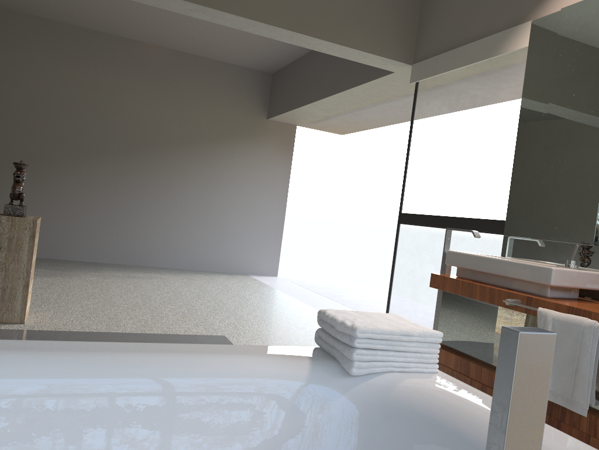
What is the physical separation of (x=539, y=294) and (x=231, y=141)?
5.66m

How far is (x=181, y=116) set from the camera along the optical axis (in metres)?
7.21

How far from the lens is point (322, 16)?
13.1 ft

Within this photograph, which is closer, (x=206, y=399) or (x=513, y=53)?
(x=206, y=399)

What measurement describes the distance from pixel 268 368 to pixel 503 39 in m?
2.86

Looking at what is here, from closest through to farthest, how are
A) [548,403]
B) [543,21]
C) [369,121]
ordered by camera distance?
[548,403]
[543,21]
[369,121]

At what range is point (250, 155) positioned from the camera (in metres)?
7.64

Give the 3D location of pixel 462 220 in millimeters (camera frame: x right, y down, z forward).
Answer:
(1152, 6, 3669)

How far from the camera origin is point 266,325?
4355 millimetres

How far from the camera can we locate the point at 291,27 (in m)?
3.90

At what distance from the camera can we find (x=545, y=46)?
3.07m

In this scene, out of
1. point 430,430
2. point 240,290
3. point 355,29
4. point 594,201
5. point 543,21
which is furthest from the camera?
point 240,290

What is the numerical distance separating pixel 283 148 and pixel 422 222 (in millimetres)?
4079

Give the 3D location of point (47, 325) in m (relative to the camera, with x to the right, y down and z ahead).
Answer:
(-1.69, 0.71, 3.47)

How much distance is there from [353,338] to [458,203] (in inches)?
196

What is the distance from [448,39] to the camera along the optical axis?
3.94 meters

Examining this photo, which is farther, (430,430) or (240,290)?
(240,290)

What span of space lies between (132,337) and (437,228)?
4119 millimetres

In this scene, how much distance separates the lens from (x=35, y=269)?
570 centimetres

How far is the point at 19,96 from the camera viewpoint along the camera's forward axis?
643cm

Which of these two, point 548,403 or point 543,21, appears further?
point 543,21

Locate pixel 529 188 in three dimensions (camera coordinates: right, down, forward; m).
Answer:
(1.35, -0.18, 3.06)

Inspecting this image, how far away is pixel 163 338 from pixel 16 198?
1358 mm
